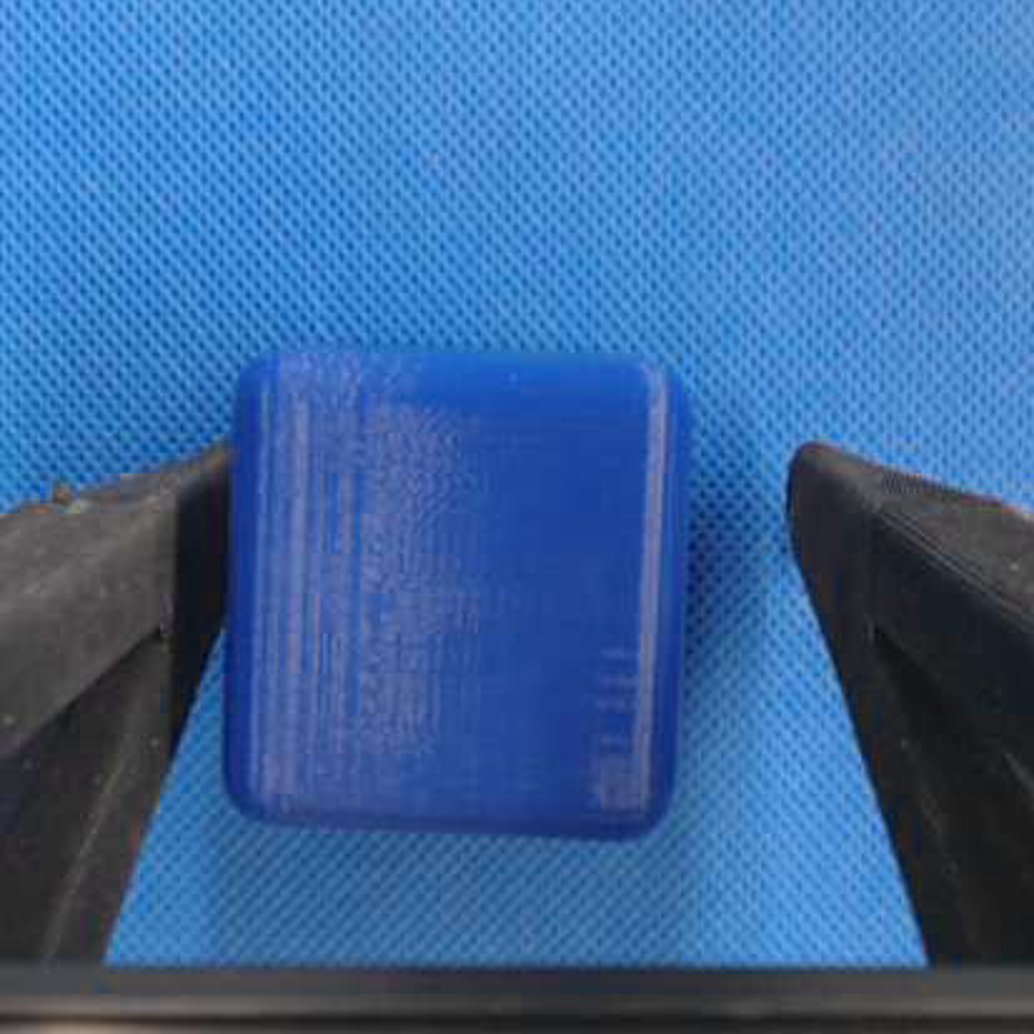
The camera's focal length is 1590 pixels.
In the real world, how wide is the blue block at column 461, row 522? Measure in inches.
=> Probably around 1.5 inches.
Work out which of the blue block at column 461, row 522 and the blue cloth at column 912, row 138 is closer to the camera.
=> Going with the blue block.
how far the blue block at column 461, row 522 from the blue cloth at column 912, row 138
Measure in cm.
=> approx 7.7 centimetres
